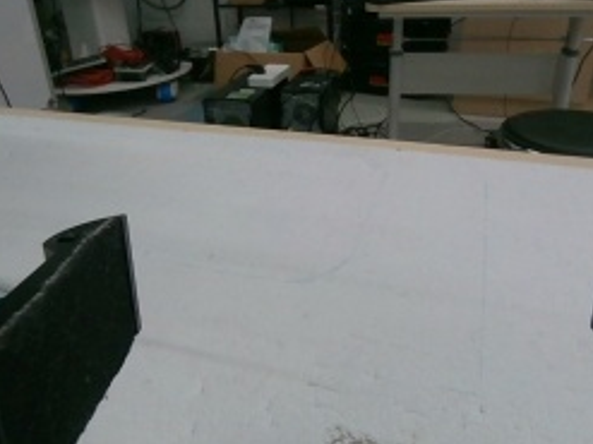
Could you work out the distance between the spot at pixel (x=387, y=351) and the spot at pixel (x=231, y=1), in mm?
~3102 mm
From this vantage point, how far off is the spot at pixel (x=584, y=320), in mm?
~239 mm
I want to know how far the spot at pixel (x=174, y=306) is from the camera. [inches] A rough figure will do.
~10 in
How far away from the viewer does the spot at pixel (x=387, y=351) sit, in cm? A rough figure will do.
~23 cm
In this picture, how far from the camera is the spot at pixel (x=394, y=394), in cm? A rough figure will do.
~21 cm
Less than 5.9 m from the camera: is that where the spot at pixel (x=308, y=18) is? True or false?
true
